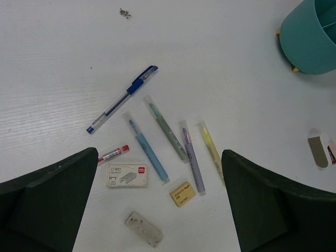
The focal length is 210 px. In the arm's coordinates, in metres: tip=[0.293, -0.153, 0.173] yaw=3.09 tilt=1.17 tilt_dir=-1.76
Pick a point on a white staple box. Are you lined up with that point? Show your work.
White staple box: at (126, 174)
Where the gripper would land, going straight down: (130, 167)
Gap right in the image ≈ -0.006 m
Gap up in the image ≈ -0.009 m
Image right, in the arm's axes = (cos(yaw), sin(yaw)) = (cos(3.09), sin(3.09)) = (-0.999, 0.052)
Image up, in the arm's axes = (-sin(yaw), cos(yaw)) = (-0.052, -0.999)
Move = gap right * image right + gap up * image up = -0.006 * (-0.999, 0.052) + (-0.009) * (-0.052, -0.999) = (0.006, 0.009) m
New position = tip + move = (0.293, -0.153) + (0.006, 0.009) = (0.299, -0.144) m
Length of the move = sqrt(0.006^2 + 0.009^2) = 0.011 m
Lined up (within 0.02 m)? 0.011 < 0.02, so yes
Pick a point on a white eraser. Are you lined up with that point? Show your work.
White eraser: at (143, 228)
Where the gripper would land, going straight down: (130, 167)
Gap right in the image ≈ 0.021 m
Gap up in the image ≈ -0.080 m
Image right, in the arm's axes = (cos(yaw), sin(yaw)) = (cos(3.09), sin(3.09)) = (-0.999, 0.052)
Image up, in the arm's axes = (-sin(yaw), cos(yaw)) = (-0.052, -0.999)
Move = gap right * image right + gap up * image up = 0.021 * (-0.999, 0.052) + (-0.080) * (-0.052, -0.999) = (-0.017, 0.081) m
New position = tip + move = (0.293, -0.153) + (-0.017, 0.081) = (0.276, -0.072) m
Length of the move = sqrt((-0.017)^2 + 0.081^2) = 0.083 m
Lined up (within 0.02 m)? 0.083 >= 0.02, so no
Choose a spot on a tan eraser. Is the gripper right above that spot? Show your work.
Tan eraser: at (182, 193)
Where the gripper would land, going straight down: (130, 167)
Gap right in the image ≈ 0.076 m
Gap up in the image ≈ -0.035 m
Image right, in the arm's axes = (cos(yaw), sin(yaw)) = (cos(3.09), sin(3.09)) = (-0.999, 0.052)
Image up, in the arm's axes = (-sin(yaw), cos(yaw)) = (-0.052, -0.999)
Move = gap right * image right + gap up * image up = 0.076 * (-0.999, 0.052) + (-0.035) * (-0.052, -0.999) = (-0.074, 0.039) m
New position = tip + move = (0.293, -0.153) + (-0.074, 0.039) = (0.219, -0.114) m
Length of the move = sqrt((-0.074)^2 + 0.039^2) = 0.084 m
Lined up (within 0.02 m)? 0.084 >= 0.02, so no
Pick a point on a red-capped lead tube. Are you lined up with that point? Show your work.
Red-capped lead tube: at (114, 154)
Where the gripper would land, going straight down: (130, 167)
Gap right in the image ≈ -0.023 m
Gap up in the image ≈ 0.019 m
Image right, in the arm's axes = (cos(yaw), sin(yaw)) = (cos(3.09), sin(3.09)) = (-0.999, 0.052)
Image up, in the arm's axes = (-sin(yaw), cos(yaw)) = (-0.052, -0.999)
Move = gap right * image right + gap up * image up = -0.023 * (-0.999, 0.052) + 0.019 * (-0.052, -0.999) = (0.022, -0.020) m
New position = tip + move = (0.293, -0.153) + (0.022, -0.020) = (0.315, -0.173) m
Length of the move = sqrt(0.022^2 + (-0.020)^2) = 0.030 m
Lined up (within 0.02 m)? 0.030 >= 0.02, so no
